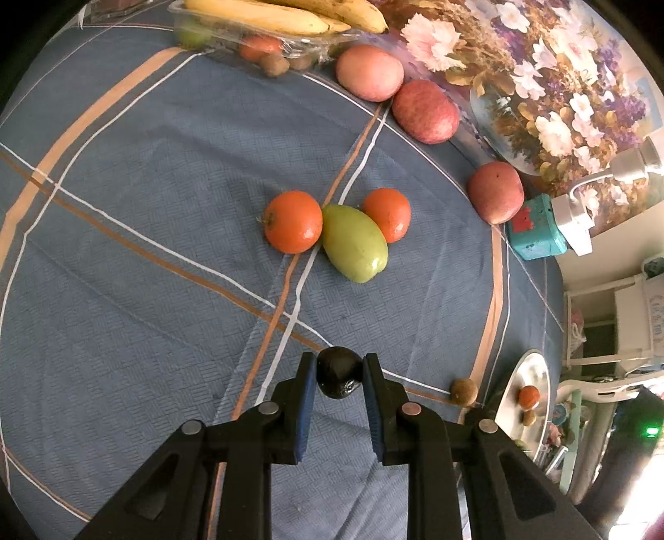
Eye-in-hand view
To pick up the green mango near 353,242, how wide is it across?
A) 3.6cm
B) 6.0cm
A)
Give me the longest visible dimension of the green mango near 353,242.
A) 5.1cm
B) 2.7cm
A)
